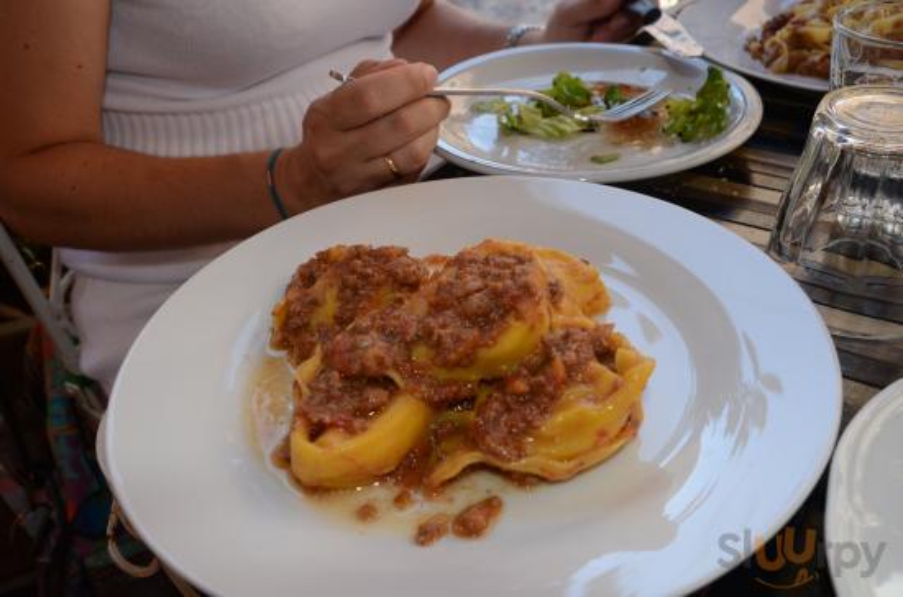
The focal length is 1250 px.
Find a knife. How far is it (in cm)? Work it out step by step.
Position in the image: (673, 36)
Opposite edges: (649, 23), (701, 54)
Span in the image = sqrt((701 - 649)^2 + (54 - 23)^2) = 61 px
True span ≈ 4.2 cm
Distance = focal length * true span / span in the image = 1250 * 4.2 / 61 = 86.1 cm
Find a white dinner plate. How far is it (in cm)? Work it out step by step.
Position in the image: (578, 150)
Opposite edges: (450, 113), (759, 110)
Span in the image = sqrt((759 - 450)^2 + (113 - 110)^2) = 309 px
True span ≈ 19.8 cm
Distance = focal length * true span / span in the image = 1250 * 19.8 / 309 = 80.1 cm
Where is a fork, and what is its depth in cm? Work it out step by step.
Position in the image: (547, 100)
Opposite edges: (330, 74), (665, 97)
Span in the image = sqrt((665 - 330)^2 + (97 - 74)^2) = 336 px
True span ≈ 21.5 cm
Distance = focal length * true span / span in the image = 1250 * 21.5 / 336 = 80.0 cm
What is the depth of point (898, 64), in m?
0.711
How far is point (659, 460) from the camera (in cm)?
55.8
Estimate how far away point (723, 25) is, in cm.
90.8
